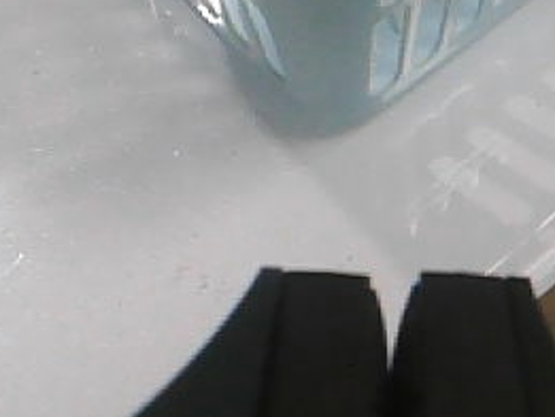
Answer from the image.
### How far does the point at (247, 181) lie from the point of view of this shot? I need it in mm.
379

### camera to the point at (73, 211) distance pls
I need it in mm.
381

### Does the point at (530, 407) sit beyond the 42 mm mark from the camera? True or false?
True.

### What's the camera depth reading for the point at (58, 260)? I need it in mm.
374

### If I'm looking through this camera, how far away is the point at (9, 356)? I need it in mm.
363

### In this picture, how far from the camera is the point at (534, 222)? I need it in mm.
361

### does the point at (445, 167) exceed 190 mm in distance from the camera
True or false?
True.

